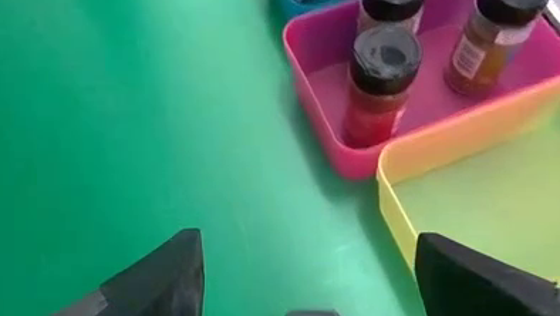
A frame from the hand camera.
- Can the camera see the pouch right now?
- No.
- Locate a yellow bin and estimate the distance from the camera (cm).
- x=549, y=202, 35.4 centimetres
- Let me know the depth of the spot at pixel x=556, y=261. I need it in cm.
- Its depth is about 33.5 centimetres.
